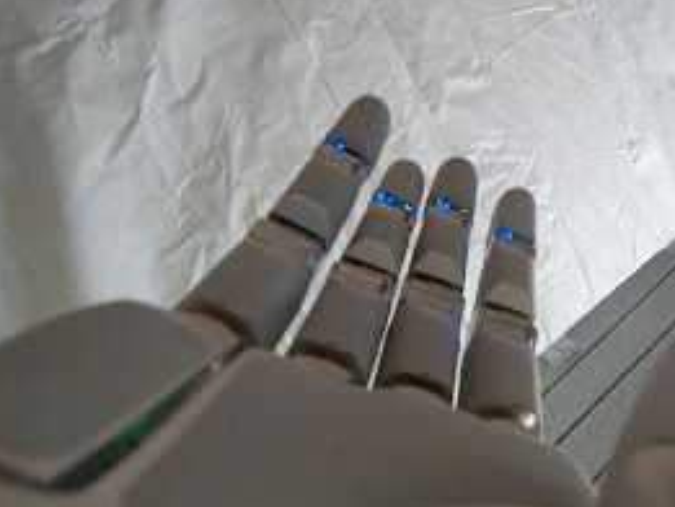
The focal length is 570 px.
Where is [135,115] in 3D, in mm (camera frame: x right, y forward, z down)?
(-221, 771, -151)

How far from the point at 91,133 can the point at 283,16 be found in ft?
0.850

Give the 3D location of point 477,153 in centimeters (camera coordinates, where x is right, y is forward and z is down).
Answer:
(22.9, 91.1, -15.1)

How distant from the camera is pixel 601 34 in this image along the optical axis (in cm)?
93.1

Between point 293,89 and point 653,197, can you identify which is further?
point 653,197

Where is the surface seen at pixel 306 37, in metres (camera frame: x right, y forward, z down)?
(-0.032, 0.810, -0.267)

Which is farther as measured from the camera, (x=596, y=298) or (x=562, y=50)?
(x=596, y=298)

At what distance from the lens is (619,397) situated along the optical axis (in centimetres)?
177.2

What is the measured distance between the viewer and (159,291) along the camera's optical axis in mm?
825

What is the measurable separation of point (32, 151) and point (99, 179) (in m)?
0.065

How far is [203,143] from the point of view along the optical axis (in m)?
0.802

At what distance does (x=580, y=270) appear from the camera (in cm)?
101.9

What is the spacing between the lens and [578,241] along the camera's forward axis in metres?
1.004

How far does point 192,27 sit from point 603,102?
26.41 inches

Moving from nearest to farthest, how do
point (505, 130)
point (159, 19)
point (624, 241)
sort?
point (159, 19) < point (505, 130) < point (624, 241)

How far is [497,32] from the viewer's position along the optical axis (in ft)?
2.883

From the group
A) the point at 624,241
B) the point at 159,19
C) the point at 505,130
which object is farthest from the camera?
the point at 624,241

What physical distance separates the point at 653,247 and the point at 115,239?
3.081 ft

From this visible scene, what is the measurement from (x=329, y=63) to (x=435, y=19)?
175 millimetres

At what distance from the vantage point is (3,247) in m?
0.766

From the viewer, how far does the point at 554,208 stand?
0.975 m

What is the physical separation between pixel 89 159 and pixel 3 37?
132 mm

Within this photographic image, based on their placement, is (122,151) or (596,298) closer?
(122,151)
